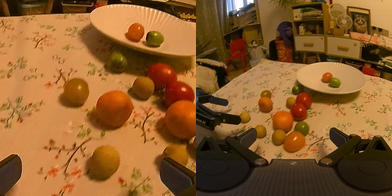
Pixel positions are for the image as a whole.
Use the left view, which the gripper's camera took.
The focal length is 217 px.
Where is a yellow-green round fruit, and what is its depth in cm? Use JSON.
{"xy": [105, 161], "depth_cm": 17.0}
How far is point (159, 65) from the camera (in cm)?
26.3
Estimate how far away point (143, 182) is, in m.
0.180
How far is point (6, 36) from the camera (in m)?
0.341
